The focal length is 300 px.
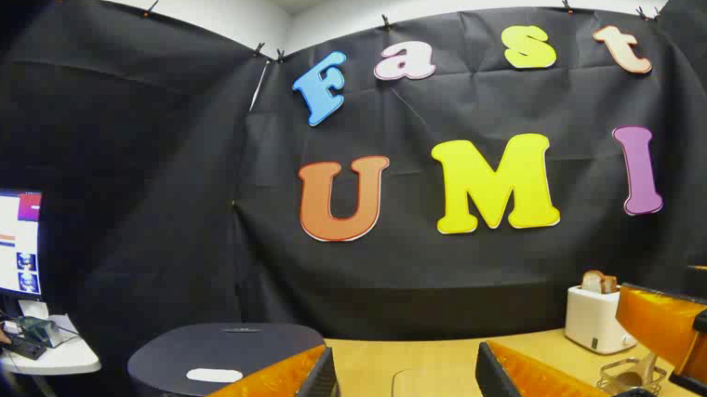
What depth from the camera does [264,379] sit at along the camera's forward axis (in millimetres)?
105

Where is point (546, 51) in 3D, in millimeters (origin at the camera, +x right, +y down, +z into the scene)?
(545, -532, 650)

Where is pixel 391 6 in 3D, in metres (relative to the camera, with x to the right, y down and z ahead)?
(0.131, -1.170, 1.253)

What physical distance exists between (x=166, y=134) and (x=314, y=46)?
0.701 metres

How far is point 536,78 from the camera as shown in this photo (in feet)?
2.162

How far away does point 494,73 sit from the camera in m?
0.726

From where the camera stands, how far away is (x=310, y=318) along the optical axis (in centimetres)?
83.3

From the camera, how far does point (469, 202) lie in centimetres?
70.1

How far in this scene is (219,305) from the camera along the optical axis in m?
0.889

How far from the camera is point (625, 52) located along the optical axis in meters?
0.497

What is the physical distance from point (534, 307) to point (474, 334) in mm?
179

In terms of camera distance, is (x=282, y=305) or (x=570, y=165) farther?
(x=282, y=305)

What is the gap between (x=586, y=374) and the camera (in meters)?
0.304

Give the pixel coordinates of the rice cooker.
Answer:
(226, 361)

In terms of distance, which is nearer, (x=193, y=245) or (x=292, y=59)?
(x=193, y=245)

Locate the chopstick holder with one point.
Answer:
[634,375]

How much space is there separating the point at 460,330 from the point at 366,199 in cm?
49.0

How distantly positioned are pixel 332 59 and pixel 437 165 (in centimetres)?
65.8

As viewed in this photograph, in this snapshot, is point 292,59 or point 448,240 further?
point 292,59
